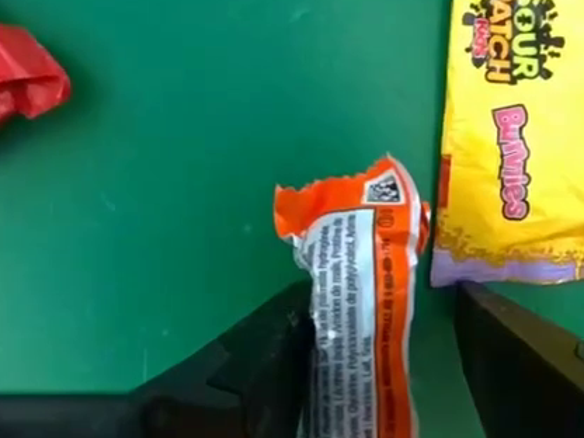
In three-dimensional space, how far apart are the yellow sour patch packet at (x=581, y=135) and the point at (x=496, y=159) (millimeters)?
19 millimeters

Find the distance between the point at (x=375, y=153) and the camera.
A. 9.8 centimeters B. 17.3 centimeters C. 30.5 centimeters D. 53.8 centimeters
A. 9.8 centimeters

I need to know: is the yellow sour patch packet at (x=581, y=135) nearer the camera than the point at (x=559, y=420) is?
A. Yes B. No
B. No

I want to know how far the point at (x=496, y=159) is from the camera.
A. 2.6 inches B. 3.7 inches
B. 3.7 inches

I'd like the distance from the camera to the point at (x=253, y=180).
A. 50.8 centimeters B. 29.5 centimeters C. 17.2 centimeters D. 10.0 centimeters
D. 10.0 centimeters

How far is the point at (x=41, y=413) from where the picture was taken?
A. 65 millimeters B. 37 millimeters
B. 37 millimeters

